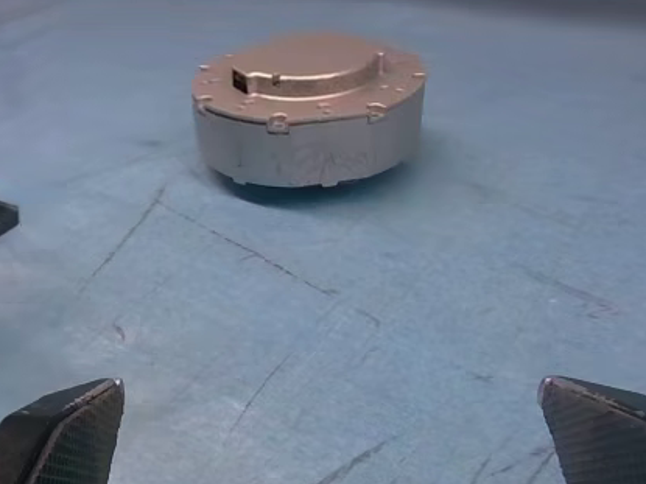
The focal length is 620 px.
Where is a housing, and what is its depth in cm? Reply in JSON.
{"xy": [307, 108], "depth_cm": 23.8}
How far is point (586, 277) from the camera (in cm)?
20.8
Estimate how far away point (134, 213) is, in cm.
26.6
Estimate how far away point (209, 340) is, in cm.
20.1
